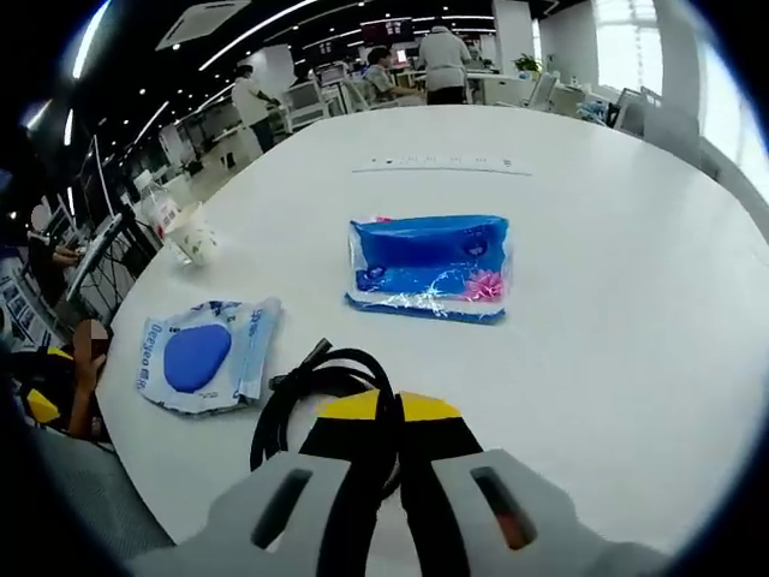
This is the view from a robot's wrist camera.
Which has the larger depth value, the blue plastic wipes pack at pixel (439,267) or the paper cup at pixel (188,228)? the paper cup
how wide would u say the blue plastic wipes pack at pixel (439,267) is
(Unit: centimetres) roughly 7.7 cm
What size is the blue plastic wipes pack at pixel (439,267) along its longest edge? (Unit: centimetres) roughly 12.9 cm
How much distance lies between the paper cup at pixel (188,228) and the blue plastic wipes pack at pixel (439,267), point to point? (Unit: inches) roughly 12.3 in
